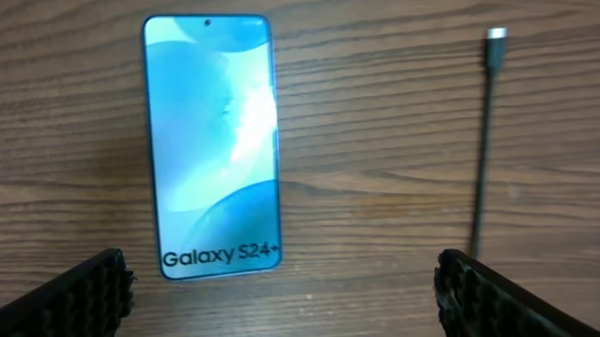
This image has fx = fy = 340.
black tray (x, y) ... not in frame
